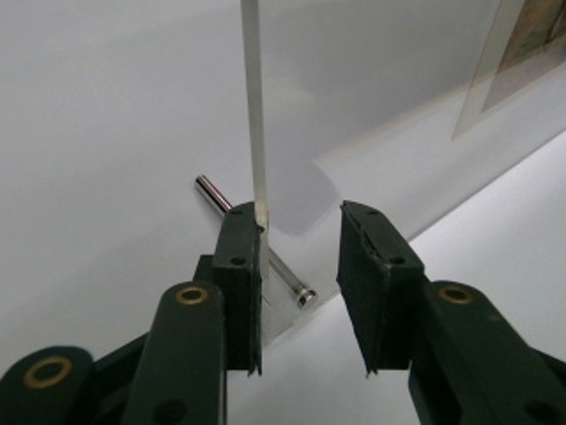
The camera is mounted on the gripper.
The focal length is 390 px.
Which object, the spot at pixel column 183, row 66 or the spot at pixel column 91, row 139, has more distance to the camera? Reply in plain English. Of the spot at pixel column 183, row 66 and the spot at pixel column 91, row 139, the one with the larger depth is the spot at pixel column 183, row 66.
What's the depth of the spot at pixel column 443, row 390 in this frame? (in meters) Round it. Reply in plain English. From where the picture was taken, the spot at pixel column 443, row 390 is about 0.07m away.
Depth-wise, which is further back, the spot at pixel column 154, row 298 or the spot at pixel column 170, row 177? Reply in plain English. When the spot at pixel column 154, row 298 and the spot at pixel column 170, row 177 are compared by camera distance, the farther is the spot at pixel column 170, row 177.
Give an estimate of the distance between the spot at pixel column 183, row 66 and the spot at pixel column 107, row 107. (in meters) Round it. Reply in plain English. The spot at pixel column 183, row 66 and the spot at pixel column 107, row 107 sit about 0.05m from each other.
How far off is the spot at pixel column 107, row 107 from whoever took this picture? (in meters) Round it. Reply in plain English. The spot at pixel column 107, row 107 lies at roughly 0.17m from the camera.
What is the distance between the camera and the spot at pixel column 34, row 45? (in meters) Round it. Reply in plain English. The estimated depth of the spot at pixel column 34, row 45 from the camera is 0.19m.
